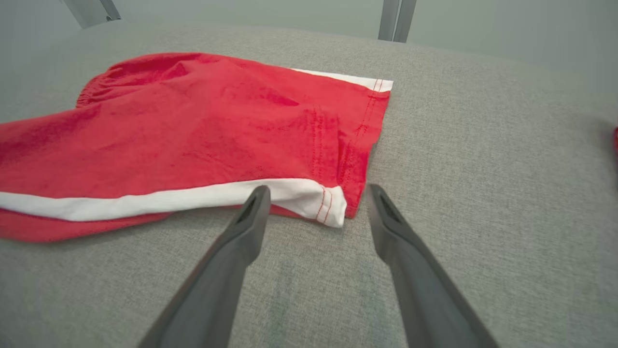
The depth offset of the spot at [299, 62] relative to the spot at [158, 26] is -11.7 centimetres.
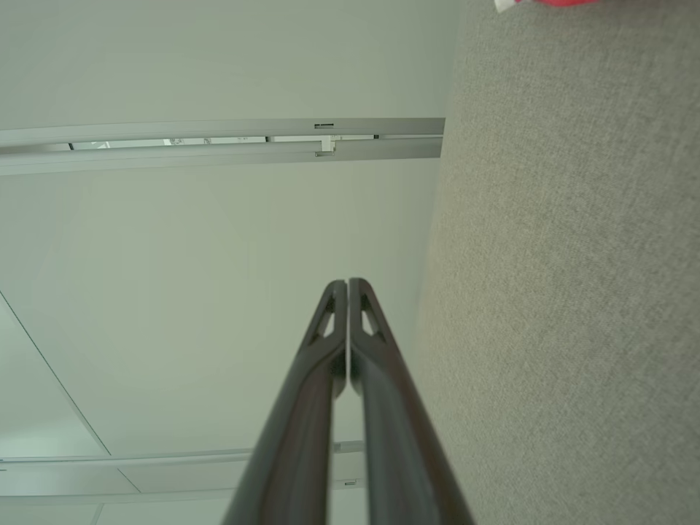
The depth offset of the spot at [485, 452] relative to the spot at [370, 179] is -42.9 centimetres.
